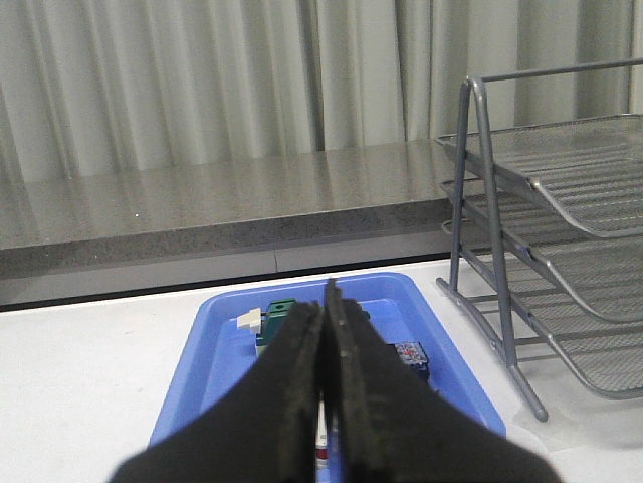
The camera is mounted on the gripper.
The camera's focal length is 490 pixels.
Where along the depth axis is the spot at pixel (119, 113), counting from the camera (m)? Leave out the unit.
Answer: 1.303
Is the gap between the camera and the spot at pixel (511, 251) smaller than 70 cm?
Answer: Yes
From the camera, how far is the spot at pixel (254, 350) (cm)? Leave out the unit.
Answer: 55.1
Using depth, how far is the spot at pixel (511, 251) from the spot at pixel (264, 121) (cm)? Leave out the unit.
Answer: 98.0
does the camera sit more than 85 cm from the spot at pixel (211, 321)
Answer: No
